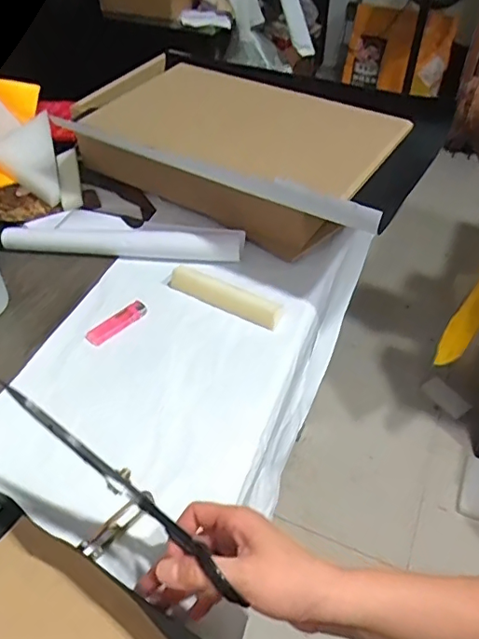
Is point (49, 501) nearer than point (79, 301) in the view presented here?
Yes

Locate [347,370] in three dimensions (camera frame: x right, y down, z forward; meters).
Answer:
(0.297, 0.140, 1.476)

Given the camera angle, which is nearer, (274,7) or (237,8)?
(237,8)

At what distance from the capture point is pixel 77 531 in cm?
45.5

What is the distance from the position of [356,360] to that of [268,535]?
1.16m

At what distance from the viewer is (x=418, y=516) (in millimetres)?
1236

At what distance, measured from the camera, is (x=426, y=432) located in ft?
4.56

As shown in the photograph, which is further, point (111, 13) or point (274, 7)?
point (274, 7)

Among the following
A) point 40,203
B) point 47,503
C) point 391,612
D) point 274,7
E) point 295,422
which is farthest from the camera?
point 274,7

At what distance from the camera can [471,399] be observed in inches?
56.59

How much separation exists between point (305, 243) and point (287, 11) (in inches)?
47.53

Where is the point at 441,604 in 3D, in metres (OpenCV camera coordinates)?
(0.140, 0.198, 0.372)

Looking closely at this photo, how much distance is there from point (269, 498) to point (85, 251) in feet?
1.36

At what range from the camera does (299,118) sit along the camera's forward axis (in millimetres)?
781

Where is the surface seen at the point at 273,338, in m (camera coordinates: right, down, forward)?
(0.040, 0.022, 0.627)

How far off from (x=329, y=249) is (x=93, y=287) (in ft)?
1.04

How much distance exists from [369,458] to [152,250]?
2.926 feet

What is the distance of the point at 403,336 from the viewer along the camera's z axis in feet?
5.34

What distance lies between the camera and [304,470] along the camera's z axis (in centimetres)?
133.5

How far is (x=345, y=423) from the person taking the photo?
1.40 metres

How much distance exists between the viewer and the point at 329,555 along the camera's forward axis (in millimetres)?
1165

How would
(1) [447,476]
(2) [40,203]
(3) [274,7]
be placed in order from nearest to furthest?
(2) [40,203], (1) [447,476], (3) [274,7]

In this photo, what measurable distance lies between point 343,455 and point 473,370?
1.408 ft
